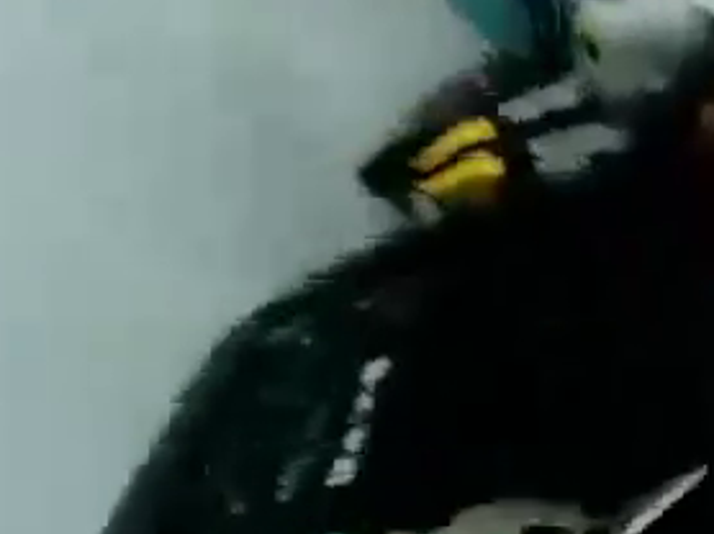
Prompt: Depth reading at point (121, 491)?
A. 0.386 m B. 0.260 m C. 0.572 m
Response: C

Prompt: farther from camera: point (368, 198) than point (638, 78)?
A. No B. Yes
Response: B

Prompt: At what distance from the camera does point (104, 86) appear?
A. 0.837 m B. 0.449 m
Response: A

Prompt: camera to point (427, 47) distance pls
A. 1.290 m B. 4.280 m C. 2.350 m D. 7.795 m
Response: C

